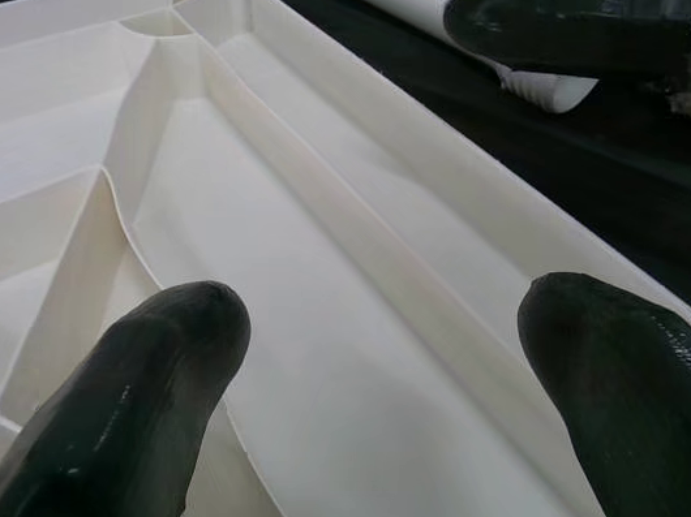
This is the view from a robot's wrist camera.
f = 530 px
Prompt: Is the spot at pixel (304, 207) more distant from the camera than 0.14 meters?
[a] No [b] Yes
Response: b

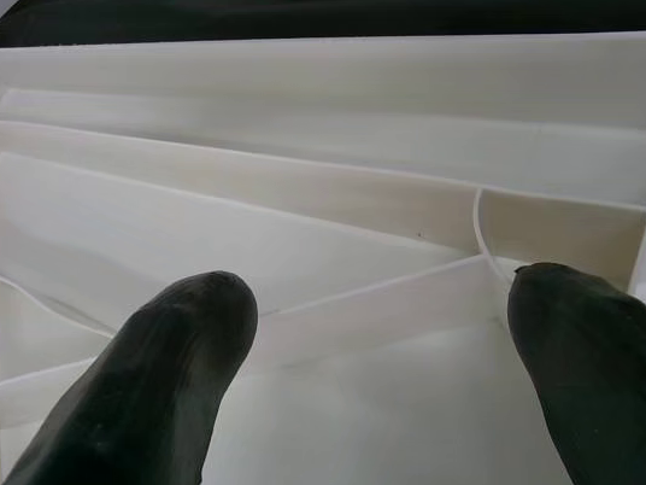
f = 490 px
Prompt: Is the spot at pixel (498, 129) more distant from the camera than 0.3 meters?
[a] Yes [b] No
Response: b

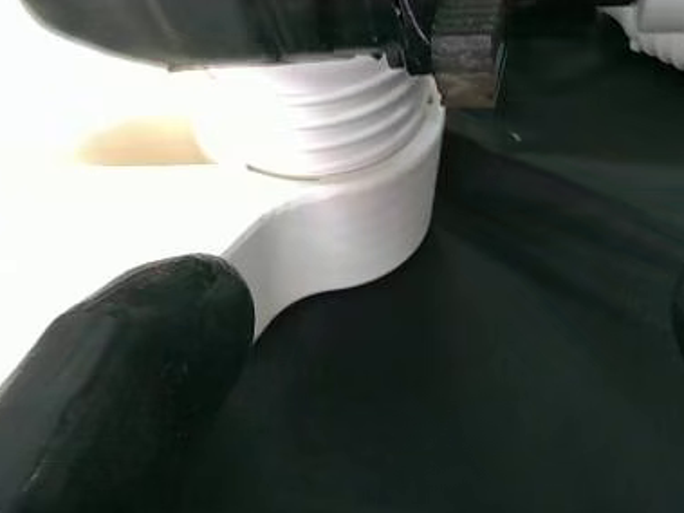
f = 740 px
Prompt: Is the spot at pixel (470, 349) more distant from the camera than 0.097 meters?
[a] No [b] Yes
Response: b

